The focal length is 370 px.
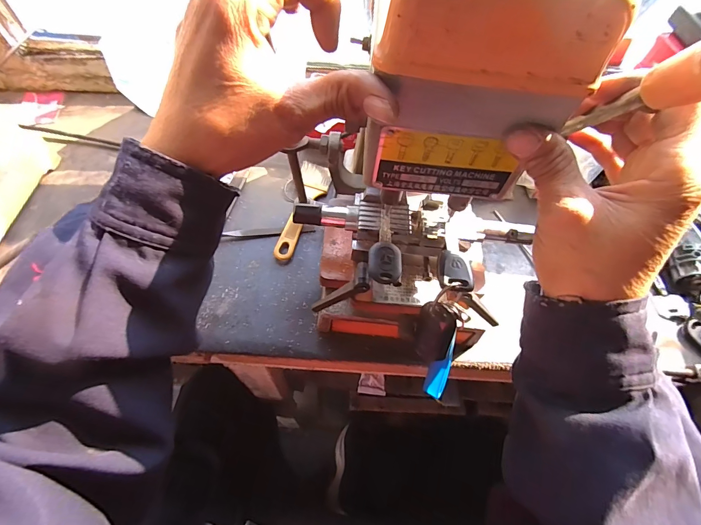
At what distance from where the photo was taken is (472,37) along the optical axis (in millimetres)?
159

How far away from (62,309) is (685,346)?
538 mm

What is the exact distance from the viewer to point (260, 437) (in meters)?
0.554

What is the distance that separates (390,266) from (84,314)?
0.624 ft

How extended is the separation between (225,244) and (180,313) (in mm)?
180

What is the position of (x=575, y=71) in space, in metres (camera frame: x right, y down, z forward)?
(0.105, -0.090, 0.170)

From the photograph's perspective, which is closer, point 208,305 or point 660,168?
point 660,168

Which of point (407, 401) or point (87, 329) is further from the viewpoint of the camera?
point (407, 401)

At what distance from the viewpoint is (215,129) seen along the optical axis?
182 millimetres

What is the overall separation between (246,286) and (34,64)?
458 millimetres

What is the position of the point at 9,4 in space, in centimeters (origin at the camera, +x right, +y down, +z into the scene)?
(-43.7, -33.1, 44.6)

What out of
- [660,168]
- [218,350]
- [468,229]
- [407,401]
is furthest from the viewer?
[407,401]

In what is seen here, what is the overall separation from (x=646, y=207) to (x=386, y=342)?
236 millimetres

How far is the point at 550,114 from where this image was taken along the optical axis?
192 millimetres

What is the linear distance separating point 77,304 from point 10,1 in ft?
1.749

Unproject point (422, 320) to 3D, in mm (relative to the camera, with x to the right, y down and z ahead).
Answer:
(60, 48, 307)

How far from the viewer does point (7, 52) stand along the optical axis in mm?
464

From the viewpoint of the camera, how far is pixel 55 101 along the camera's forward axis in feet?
1.648

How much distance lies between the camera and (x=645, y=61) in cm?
46.7

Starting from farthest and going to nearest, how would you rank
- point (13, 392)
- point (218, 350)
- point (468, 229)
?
point (218, 350)
point (468, 229)
point (13, 392)

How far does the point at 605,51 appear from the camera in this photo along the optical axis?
16.3cm

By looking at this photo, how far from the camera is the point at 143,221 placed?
19.3 centimetres

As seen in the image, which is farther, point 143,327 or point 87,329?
point 143,327
